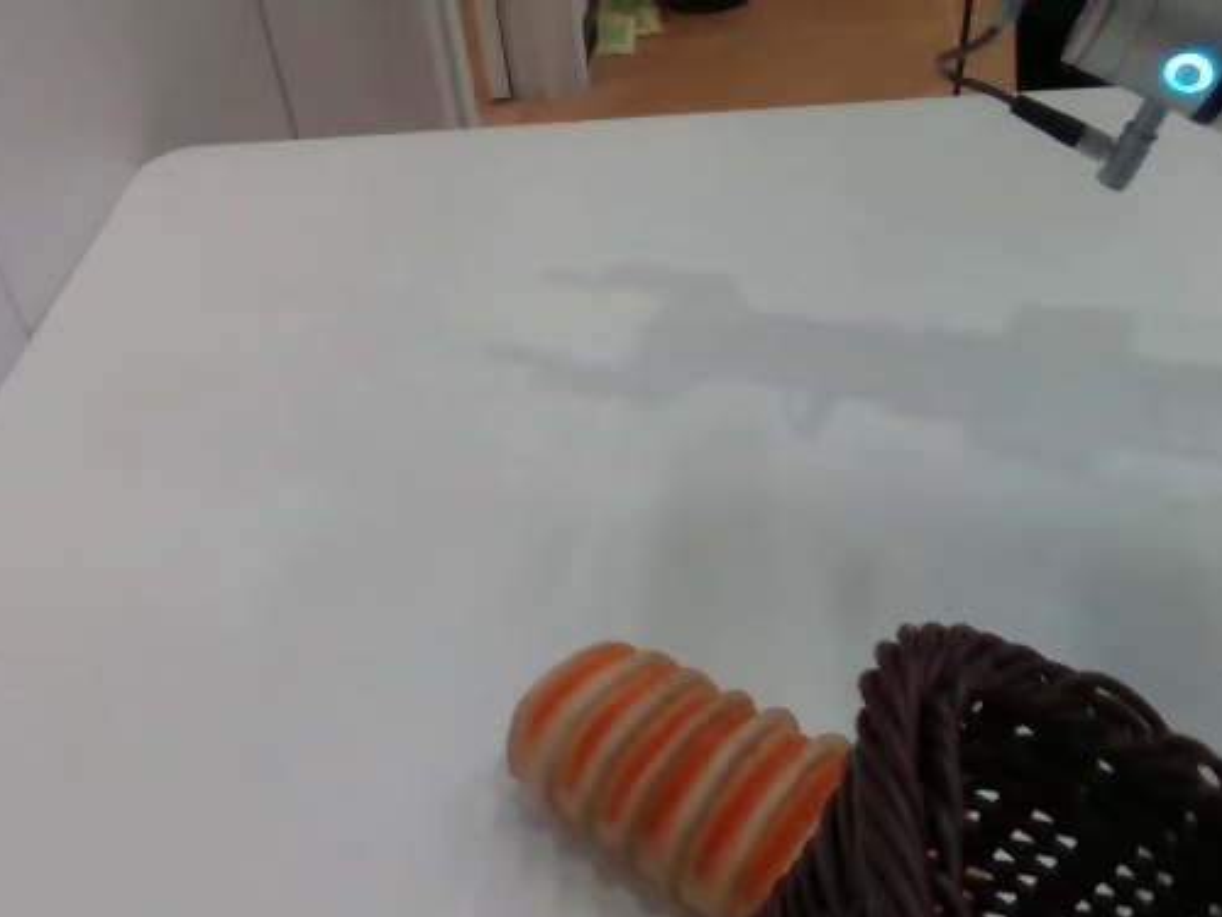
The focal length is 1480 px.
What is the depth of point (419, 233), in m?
0.832
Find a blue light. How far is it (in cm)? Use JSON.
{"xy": [1181, 74], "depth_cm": 48.1}
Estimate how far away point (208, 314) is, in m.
0.793
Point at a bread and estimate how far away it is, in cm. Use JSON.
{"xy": [673, 778], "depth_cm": 45.6}
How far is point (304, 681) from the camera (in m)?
0.581
